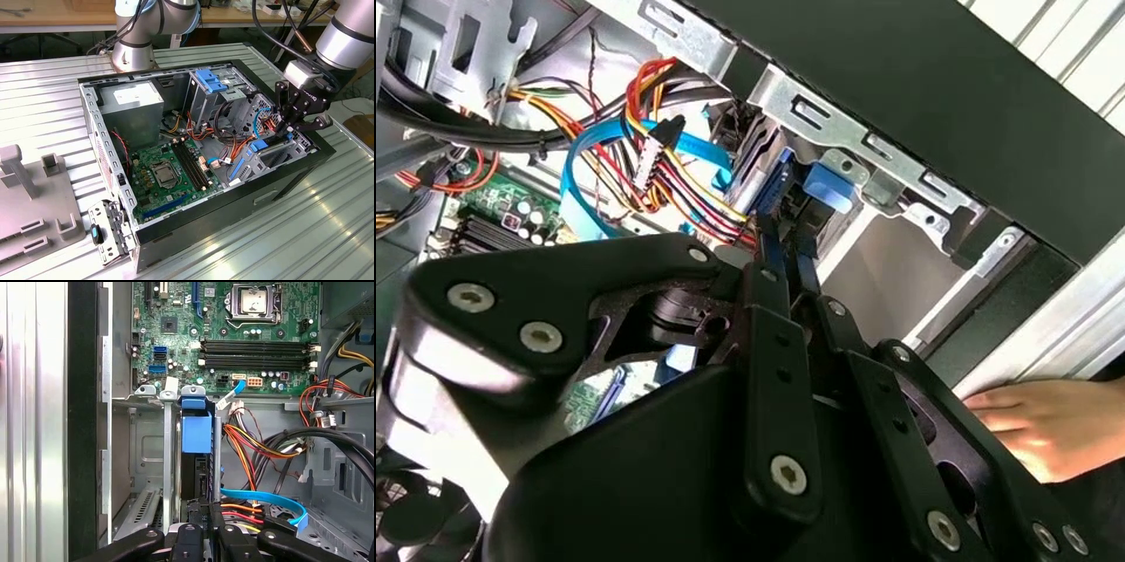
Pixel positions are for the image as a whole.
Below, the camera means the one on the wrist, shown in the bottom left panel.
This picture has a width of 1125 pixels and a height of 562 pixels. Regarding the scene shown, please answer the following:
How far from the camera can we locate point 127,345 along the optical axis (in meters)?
0.29

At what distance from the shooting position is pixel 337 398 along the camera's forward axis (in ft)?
0.91

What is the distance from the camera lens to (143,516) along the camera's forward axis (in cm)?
23.0

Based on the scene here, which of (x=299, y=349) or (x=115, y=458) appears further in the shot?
(x=299, y=349)

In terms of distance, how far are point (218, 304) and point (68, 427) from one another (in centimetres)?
25.3

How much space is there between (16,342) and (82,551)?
31.3 cm

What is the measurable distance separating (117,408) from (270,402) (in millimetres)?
202

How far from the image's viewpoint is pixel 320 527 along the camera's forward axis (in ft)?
0.79

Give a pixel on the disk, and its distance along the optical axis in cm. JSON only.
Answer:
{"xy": [196, 431], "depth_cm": 16.8}

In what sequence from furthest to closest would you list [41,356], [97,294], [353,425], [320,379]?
[41,356] → [320,379] → [353,425] → [97,294]

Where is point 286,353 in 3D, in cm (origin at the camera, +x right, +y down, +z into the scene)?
(13.1, -9.4, 30.2)

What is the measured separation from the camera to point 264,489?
328 millimetres

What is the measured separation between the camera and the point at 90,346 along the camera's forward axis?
0.490 feet

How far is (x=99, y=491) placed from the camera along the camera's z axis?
0.16m

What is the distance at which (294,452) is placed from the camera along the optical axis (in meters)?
0.26

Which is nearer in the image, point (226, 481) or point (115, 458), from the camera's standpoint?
point (115, 458)

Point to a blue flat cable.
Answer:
(263, 498)

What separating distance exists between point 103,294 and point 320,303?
0.30m

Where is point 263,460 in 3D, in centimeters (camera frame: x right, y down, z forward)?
(8.9, 4.2, 26.8)
